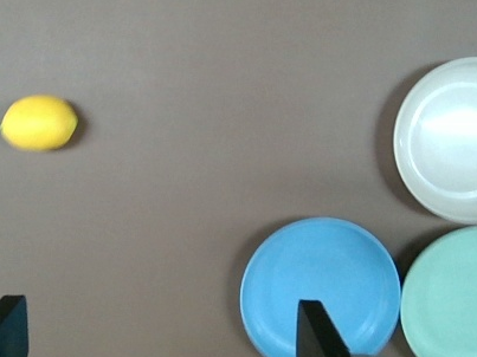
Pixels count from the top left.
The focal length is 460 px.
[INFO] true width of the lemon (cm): 8.7
